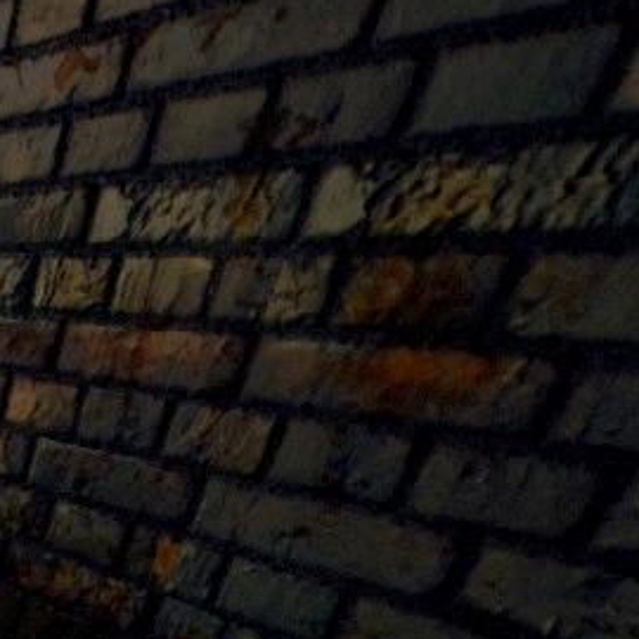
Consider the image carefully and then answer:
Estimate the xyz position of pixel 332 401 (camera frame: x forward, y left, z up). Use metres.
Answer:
(0.74, -0.01, -0.08)

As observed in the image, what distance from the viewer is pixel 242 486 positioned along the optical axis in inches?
32.4

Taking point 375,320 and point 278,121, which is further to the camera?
point 278,121

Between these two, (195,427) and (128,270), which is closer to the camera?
(195,427)

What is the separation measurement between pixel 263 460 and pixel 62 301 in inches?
15.5

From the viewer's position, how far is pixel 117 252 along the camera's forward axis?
37.3 inches

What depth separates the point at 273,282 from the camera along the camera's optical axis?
785 millimetres

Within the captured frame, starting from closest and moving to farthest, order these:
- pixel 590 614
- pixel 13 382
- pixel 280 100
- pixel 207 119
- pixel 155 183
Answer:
pixel 590 614
pixel 280 100
pixel 207 119
pixel 155 183
pixel 13 382

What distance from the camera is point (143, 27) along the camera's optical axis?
900mm

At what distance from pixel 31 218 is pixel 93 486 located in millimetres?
365

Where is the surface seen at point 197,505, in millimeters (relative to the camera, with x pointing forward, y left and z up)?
(871, 140, -219)

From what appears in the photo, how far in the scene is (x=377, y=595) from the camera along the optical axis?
0.71m

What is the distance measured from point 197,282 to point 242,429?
17cm

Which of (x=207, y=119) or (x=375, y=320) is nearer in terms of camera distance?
(x=375, y=320)

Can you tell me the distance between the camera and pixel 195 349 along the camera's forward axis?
2.84ft

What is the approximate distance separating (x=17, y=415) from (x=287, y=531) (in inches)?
20.5

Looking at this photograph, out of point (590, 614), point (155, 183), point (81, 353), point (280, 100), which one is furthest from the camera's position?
point (81, 353)

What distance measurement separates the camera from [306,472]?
763mm

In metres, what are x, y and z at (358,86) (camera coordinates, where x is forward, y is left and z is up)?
(0.71, -0.04, 0.21)

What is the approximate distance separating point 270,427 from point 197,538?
19cm

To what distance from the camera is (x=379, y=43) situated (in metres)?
0.70

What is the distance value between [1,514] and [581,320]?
94cm

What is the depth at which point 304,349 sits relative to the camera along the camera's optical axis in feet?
2.50
